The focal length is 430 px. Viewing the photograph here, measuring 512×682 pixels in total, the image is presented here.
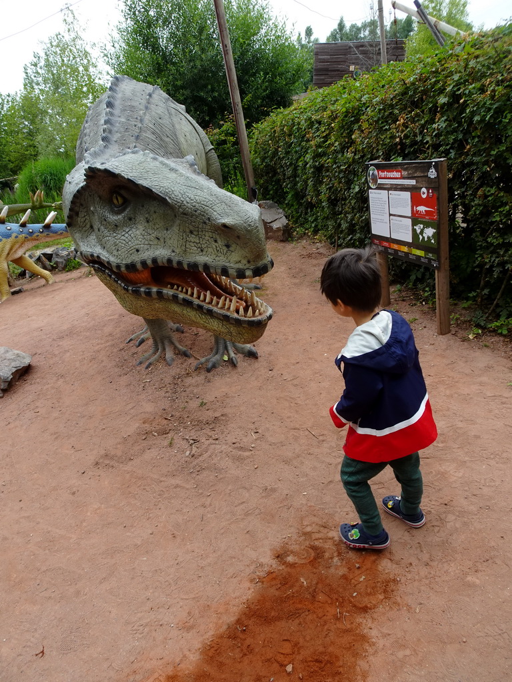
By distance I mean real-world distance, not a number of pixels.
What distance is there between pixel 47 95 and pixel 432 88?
2587 centimetres

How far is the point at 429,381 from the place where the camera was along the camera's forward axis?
3445 mm

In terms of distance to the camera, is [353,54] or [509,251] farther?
[353,54]

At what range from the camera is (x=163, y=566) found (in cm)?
232

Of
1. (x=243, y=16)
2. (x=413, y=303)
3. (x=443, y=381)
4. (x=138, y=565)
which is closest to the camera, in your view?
(x=138, y=565)

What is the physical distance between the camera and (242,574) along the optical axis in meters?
2.18

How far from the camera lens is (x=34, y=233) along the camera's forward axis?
8.73 meters

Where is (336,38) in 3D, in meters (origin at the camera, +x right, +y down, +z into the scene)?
(10.63, -40.10, 57.16)

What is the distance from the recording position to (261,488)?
2.72 meters

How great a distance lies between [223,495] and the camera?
2736 millimetres

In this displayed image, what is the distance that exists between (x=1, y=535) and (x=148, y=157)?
8.44ft

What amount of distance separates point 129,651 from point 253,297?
6.19ft

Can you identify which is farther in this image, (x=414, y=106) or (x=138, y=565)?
(x=414, y=106)

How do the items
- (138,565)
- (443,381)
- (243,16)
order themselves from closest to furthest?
1. (138,565)
2. (443,381)
3. (243,16)

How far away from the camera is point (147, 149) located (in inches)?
135

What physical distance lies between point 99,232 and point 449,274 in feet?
10.8

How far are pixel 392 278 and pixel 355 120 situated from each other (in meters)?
1.99

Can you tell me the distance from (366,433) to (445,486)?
987mm

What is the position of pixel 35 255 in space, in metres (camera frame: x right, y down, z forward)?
(-5.40, -2.09, 10.55)

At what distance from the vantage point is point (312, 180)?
6.95 meters

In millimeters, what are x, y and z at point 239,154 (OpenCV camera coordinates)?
(-468, -5130, 11891)

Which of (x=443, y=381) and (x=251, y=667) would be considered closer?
(x=251, y=667)

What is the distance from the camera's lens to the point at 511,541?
209 centimetres
